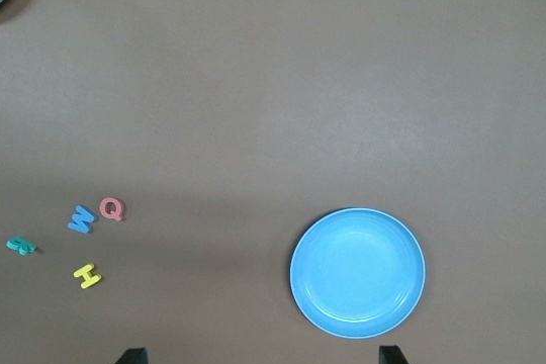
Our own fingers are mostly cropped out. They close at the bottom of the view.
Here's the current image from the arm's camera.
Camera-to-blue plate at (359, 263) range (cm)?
58.8
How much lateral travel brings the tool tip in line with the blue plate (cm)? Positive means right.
11.8
